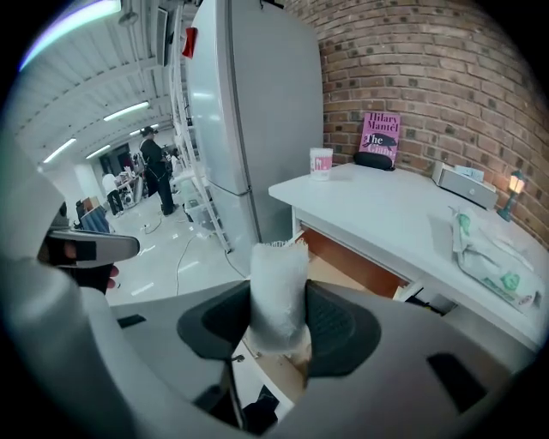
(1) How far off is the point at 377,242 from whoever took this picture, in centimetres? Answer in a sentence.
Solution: In camera coordinates, the point at 377,242 has a depth of 13.8 centimetres.
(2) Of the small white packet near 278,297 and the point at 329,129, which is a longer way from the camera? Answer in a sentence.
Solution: Measured from the camera, the farther of the small white packet near 278,297 and the point at 329,129 is the point at 329,129.
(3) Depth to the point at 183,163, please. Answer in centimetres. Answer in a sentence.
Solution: Measured from the camera, the point at 183,163 is 176.3 centimetres away.
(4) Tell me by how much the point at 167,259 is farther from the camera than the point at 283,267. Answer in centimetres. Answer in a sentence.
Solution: From the viewpoint, the point at 167,259 is farther than the point at 283,267 by approximately 101.0 centimetres.
